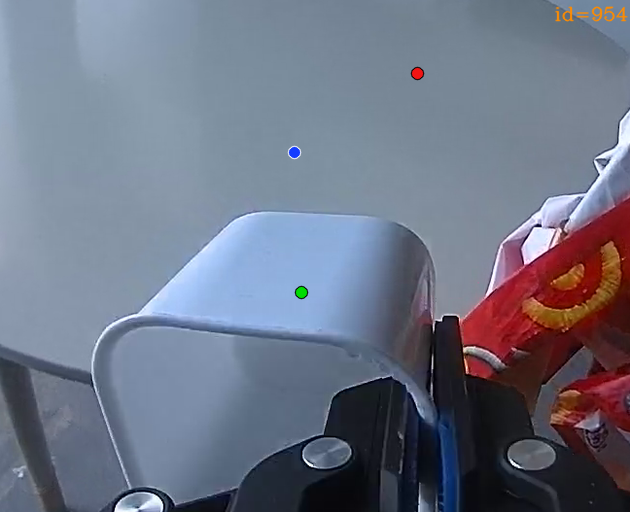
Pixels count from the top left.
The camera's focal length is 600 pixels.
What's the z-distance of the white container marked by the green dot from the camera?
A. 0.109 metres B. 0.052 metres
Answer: A
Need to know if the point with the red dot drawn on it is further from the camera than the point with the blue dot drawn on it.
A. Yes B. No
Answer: A
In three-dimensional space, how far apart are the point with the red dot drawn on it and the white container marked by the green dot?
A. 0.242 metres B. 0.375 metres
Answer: B
